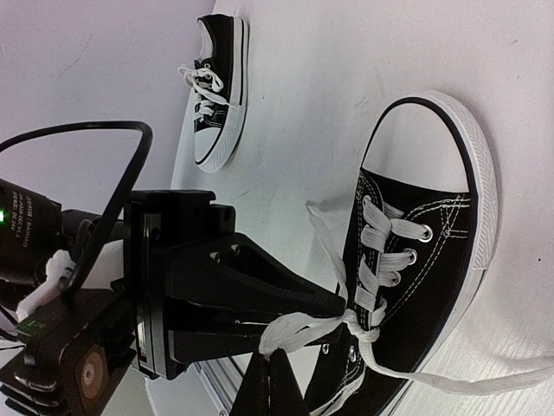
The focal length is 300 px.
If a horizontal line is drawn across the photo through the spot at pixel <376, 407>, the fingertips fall above it.
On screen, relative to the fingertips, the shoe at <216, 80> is higher.
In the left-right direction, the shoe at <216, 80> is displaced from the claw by 7 cm to the left.
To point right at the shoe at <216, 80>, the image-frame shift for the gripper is up.
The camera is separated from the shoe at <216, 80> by 38 cm.
